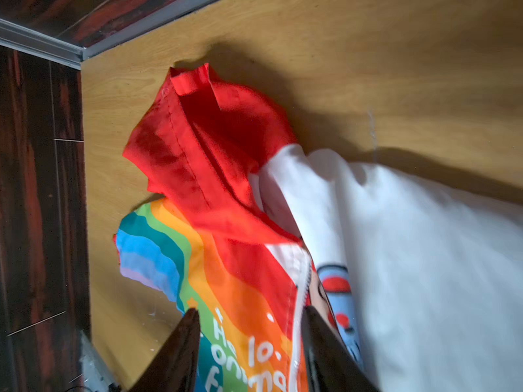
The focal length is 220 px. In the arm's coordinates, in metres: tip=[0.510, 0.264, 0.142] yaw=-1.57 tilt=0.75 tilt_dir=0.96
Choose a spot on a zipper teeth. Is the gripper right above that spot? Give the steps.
Zipper teeth: at (303, 289)
Where the gripper would land: (314, 259)
Error right in the picture ≈ -0.015 m
Error up in the picture ≈ -0.033 m
Picture right, in the arm's axes = (cos(yaw), sin(yaw)) = (cos(-1.57), sin(-1.57)) = (0.001, -1.000)
Picture up, in the arm's axes = (-sin(yaw), cos(yaw)) = (1.000, 0.001)
Move = error right × picture right + error up × picture up = -0.015 × (0.001, -1.000) + (-0.033) × (1.000, 0.001) = (-0.033, 0.015) m
Target = tip + move = (0.510, 0.264) + (-0.033, 0.015) = (0.477, 0.279) m
Distance to move = √((-0.033)² + 0.015²) = 0.036 m
Lined up (within 0.02 m)? 0.036 ≥ 0.02, so no
